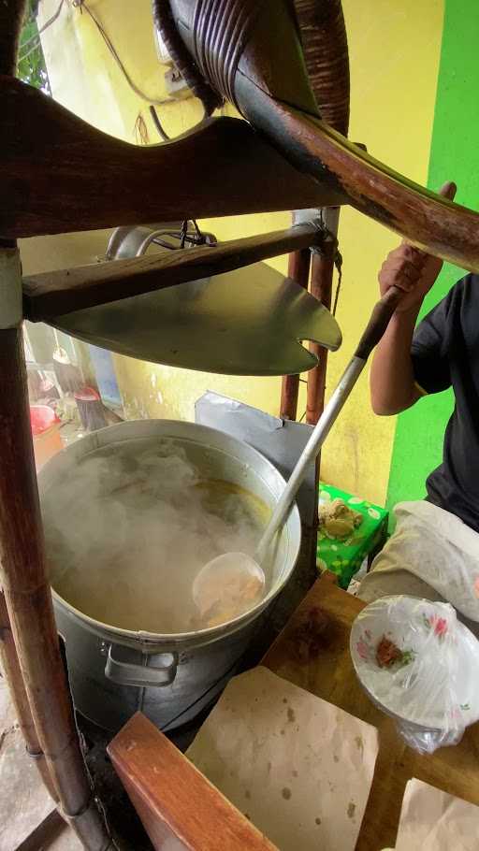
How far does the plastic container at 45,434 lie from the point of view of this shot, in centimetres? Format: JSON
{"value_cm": 189.5}
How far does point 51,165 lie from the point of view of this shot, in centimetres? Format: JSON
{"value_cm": 41.5}
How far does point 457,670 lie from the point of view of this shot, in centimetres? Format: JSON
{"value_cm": 79.5}
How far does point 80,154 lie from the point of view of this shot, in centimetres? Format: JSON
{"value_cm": 42.3}
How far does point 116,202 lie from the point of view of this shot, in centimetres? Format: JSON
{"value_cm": 45.3}
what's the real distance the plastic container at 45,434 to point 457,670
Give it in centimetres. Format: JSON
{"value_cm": 153.1}
